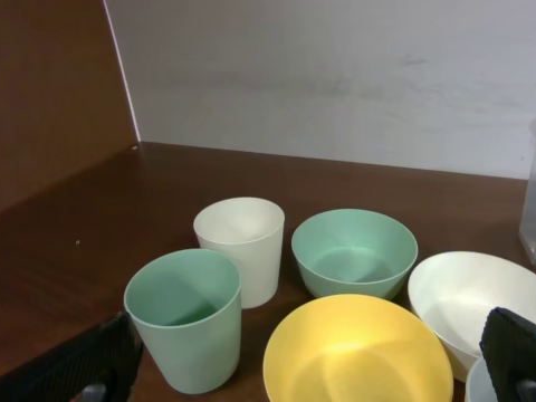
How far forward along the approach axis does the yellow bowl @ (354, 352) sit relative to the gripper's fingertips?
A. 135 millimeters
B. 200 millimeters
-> A. 135 millimeters
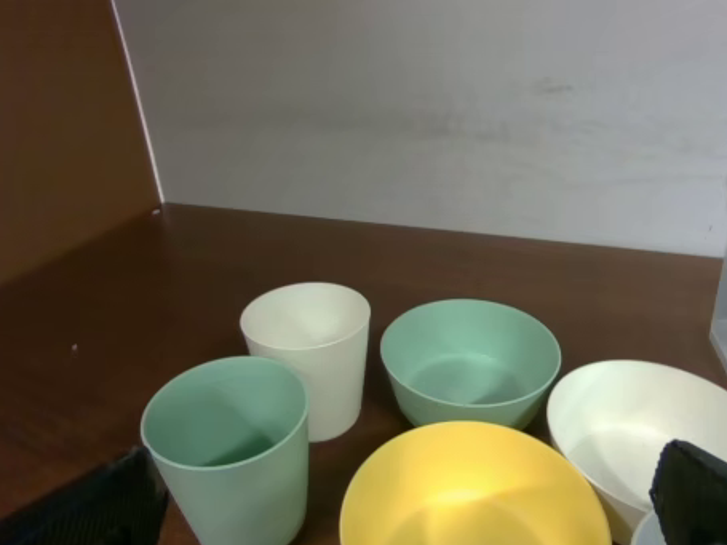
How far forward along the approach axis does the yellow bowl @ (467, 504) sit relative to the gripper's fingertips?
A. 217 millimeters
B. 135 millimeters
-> B. 135 millimeters
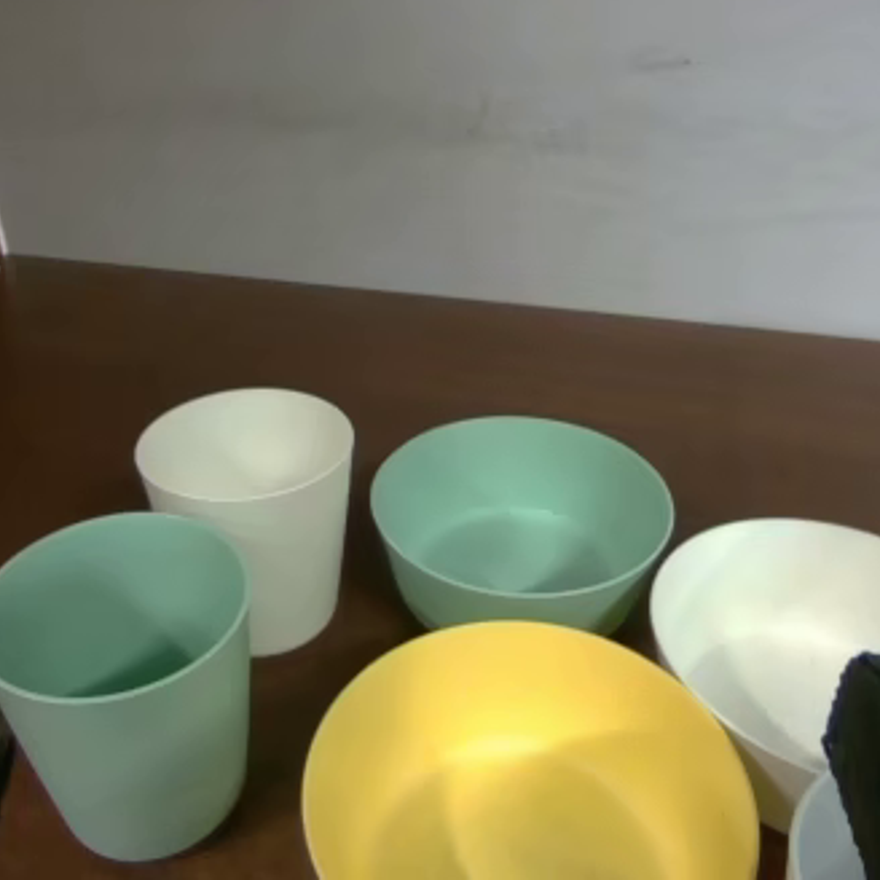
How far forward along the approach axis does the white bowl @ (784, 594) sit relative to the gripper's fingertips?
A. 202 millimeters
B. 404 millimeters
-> A. 202 millimeters
